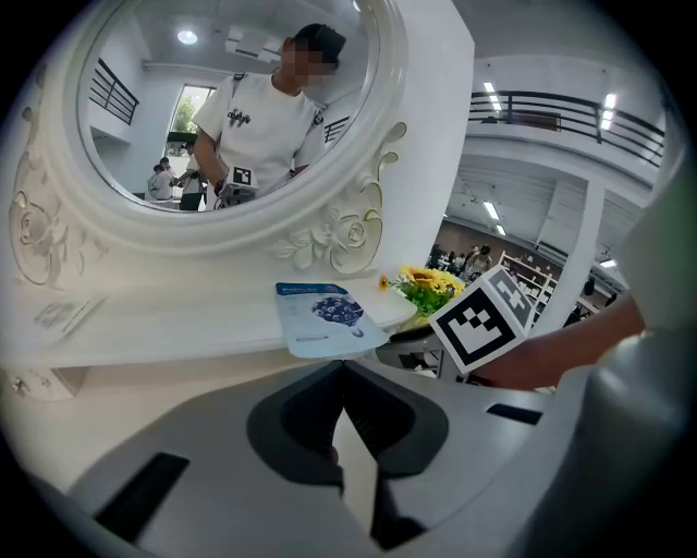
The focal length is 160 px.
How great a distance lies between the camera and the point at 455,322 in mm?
126

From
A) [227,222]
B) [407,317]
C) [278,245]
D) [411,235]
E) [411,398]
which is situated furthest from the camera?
[411,235]

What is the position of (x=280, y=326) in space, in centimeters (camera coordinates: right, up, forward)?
(-7.1, -5.2, 16.7)

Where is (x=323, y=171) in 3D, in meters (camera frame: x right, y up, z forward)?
(-0.030, 0.147, 0.202)

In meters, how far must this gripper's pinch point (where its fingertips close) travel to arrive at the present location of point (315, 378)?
0.040

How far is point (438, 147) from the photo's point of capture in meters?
0.339

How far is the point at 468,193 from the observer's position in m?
3.071

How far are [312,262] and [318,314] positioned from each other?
0.102 metres

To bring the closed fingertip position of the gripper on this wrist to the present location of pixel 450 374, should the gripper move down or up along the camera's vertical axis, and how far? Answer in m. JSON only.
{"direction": "down", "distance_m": 0.041}

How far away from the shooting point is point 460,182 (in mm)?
2945

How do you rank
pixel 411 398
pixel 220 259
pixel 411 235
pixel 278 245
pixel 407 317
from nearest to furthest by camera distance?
pixel 411 398 → pixel 220 259 → pixel 278 245 → pixel 407 317 → pixel 411 235

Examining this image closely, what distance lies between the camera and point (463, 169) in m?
2.366

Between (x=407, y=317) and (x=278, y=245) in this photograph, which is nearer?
(x=278, y=245)

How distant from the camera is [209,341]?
0.121 m

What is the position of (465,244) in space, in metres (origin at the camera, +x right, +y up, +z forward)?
(3.464, 0.973, 4.068)

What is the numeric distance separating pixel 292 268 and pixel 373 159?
8.88 inches

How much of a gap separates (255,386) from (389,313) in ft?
0.730

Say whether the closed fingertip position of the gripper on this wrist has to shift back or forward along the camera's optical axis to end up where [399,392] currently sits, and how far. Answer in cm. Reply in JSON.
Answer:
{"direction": "back", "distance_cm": 4.6}

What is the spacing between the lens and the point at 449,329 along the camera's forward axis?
0.427 ft

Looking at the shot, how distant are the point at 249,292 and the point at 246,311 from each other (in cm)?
4.1

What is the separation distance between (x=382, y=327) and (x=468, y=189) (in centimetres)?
445.5

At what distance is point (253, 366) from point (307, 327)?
4.50 inches

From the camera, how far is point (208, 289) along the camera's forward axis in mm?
182

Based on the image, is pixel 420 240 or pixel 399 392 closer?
pixel 399 392

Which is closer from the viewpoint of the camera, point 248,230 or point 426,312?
point 248,230

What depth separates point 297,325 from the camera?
175 mm

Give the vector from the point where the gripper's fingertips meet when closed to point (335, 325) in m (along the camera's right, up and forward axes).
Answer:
(-0.020, -0.003, 0.082)
